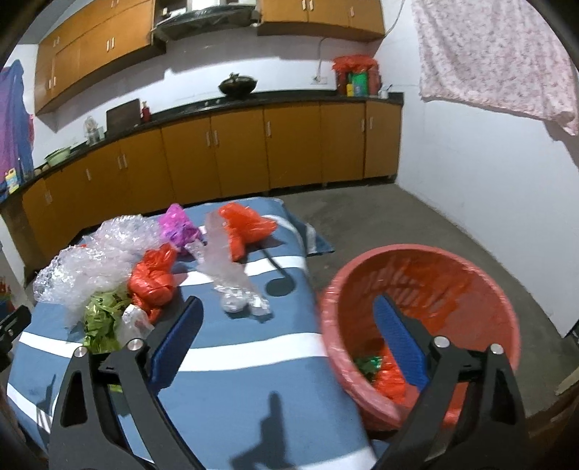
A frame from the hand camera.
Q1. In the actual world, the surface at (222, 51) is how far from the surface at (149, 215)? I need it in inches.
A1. 63.1in.

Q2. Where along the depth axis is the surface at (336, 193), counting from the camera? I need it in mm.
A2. 1729mm.

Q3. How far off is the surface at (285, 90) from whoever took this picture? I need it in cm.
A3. 174.3cm.

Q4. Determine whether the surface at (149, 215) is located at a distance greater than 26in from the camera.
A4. Yes.

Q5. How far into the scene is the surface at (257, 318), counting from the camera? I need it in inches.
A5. 8.9in.

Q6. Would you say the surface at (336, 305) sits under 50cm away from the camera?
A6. Yes.

